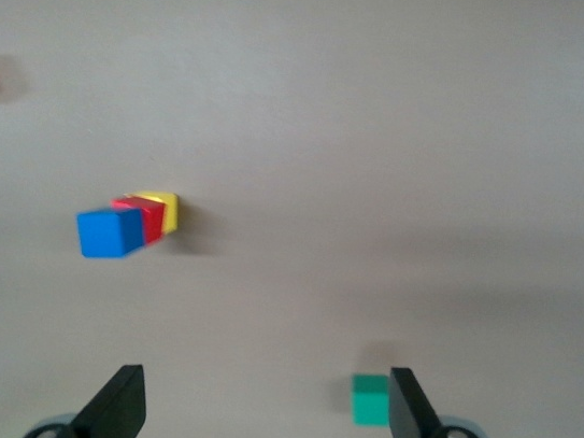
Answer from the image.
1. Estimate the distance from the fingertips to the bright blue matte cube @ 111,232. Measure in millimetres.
From the fingertips, the distance to the bright blue matte cube @ 111,232 comes to 335 millimetres.
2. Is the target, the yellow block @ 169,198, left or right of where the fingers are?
Horizontally, the yellow block @ 169,198 is offset from the gripper to the left.
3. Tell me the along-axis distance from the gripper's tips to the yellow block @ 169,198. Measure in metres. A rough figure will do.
In the gripper's forward direction, the gap from the tips to the yellow block @ 169,198 measures 0.41 metres.
